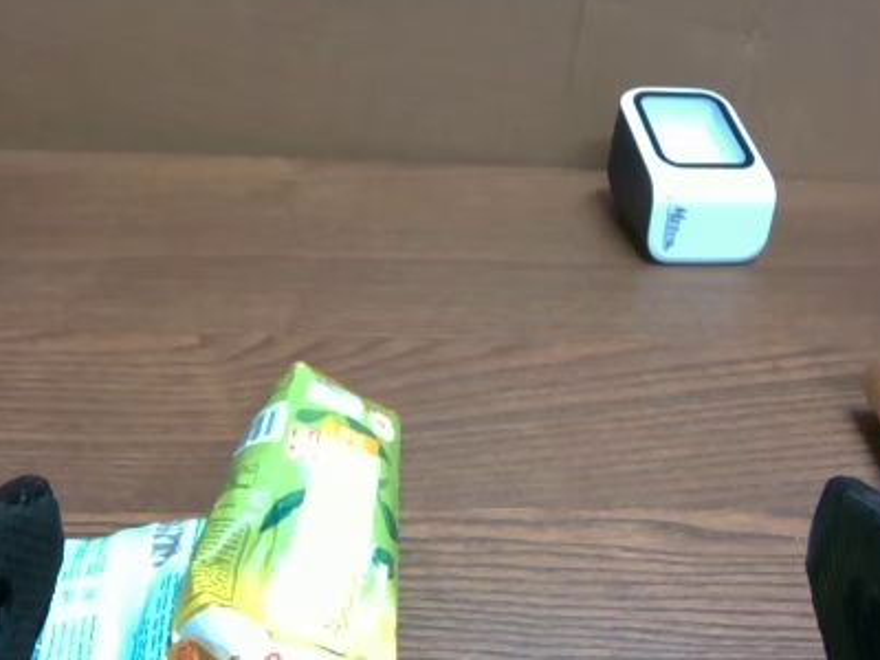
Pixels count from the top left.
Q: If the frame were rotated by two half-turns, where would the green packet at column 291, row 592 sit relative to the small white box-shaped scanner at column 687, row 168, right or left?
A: Left
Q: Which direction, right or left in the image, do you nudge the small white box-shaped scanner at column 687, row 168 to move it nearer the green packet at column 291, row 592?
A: Left
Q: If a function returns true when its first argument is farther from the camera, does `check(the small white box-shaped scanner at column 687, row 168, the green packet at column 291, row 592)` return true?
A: Yes
